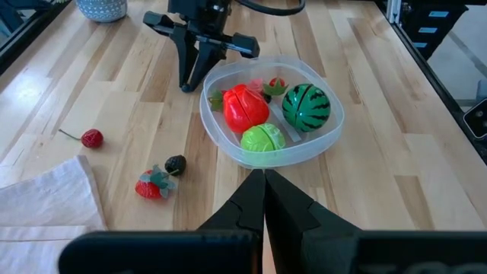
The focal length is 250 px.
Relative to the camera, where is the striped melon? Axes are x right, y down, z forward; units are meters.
(0.073, -0.040, 0.297)
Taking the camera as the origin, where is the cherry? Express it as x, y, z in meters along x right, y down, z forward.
(-0.200, -0.004, 0.316)
